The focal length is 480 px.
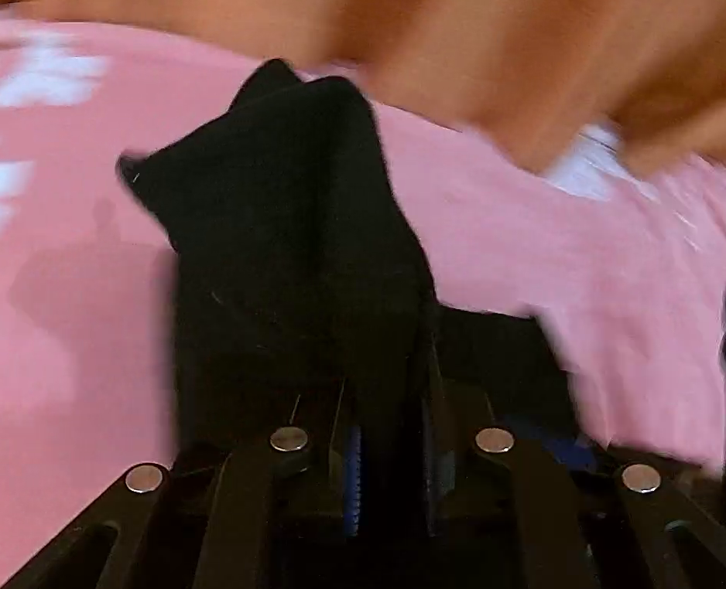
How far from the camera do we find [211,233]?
0.472 feet

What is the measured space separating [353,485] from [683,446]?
1.628 ft

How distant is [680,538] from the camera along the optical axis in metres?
0.054

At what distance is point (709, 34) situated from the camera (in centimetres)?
39.4

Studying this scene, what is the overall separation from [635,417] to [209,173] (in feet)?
1.450

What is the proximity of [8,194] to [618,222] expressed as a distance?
2.124ft

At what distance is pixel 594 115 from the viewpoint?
433 millimetres

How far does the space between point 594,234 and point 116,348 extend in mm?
500

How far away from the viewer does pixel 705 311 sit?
528 mm

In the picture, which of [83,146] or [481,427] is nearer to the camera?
[481,427]

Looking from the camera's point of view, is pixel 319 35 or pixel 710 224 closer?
pixel 319 35

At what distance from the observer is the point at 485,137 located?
0.513m

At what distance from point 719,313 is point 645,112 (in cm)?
31.4

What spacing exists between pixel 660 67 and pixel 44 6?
0.702 m

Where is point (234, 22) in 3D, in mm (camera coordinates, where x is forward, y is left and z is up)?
(390, 130, 257)

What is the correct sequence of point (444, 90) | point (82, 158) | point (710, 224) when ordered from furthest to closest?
1. point (710, 224)
2. point (444, 90)
3. point (82, 158)

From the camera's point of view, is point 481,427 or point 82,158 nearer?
point 481,427

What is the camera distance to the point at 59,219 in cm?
28.7

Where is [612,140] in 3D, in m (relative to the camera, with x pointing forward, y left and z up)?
(0.610, -0.372, 0.223)

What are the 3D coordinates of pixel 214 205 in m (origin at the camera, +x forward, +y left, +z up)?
(0.144, 0.047, 0.027)

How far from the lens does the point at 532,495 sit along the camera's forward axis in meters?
0.067

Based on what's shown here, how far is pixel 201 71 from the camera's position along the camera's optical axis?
1.321 feet

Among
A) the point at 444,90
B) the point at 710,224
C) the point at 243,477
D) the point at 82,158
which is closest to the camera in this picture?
the point at 243,477
